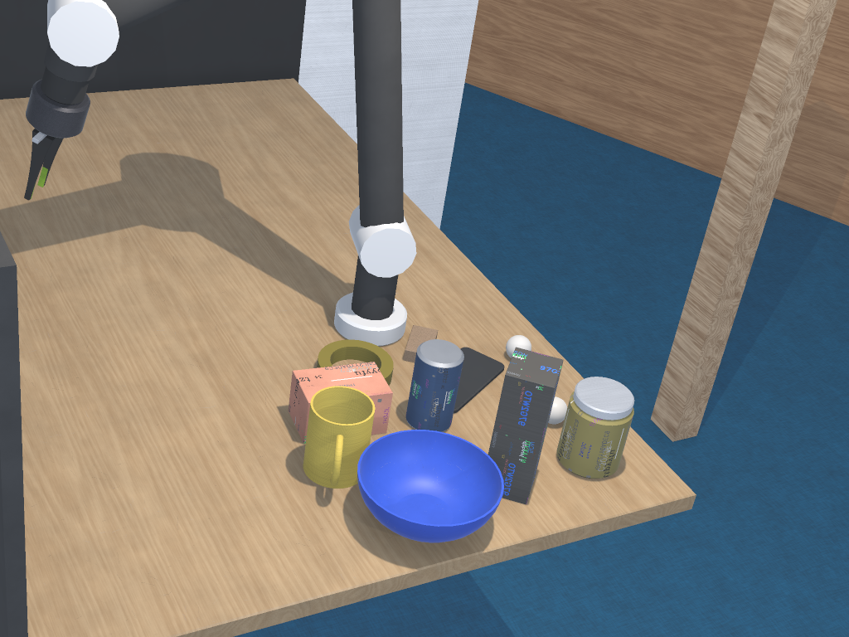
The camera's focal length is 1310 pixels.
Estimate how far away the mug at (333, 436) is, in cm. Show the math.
Physical size: about 8.3 cm
Endpoints: (306, 433), (370, 441)
Size in pixels = sqrt((370 - 306)^2 + (441 - 433)^2) = 64 px
Distance = focal length * physical size / size in pixels = 1310 * 8.3 / 64 = 169.9 cm
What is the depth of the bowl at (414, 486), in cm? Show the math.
Physical size: about 18.5 cm
Endpoints: (359, 486), (503, 486)
Size in pixels = 503 - 359 = 144 px
Distance = focal length * physical size / size in pixels = 1310 * 18.5 / 144 = 168.3 cm
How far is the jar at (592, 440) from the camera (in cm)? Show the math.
Physical size: about 14.0 cm
Endpoints: (584, 477), (608, 378)
Size in pixels = sqrt((608 - 584)^2 + (477 - 378)^2) = 102 px
Distance = focal length * physical size / size in pixels = 1310 * 14.0 / 102 = 179.8 cm
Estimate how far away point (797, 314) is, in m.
3.921
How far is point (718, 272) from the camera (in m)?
3.045
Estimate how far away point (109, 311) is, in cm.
199.1
